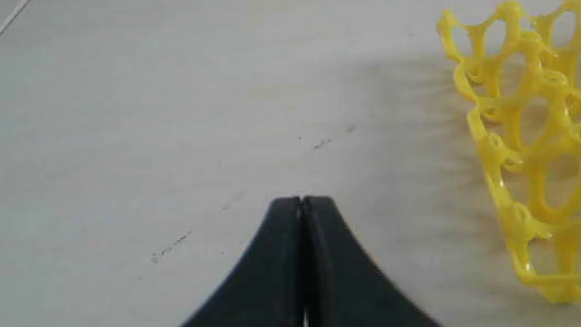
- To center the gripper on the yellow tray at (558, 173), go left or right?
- right
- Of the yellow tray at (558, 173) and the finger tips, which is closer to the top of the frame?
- the yellow tray at (558, 173)
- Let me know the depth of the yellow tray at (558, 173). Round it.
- 33 centimeters
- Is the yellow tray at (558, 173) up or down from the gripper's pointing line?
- down
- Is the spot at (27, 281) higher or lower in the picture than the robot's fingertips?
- lower
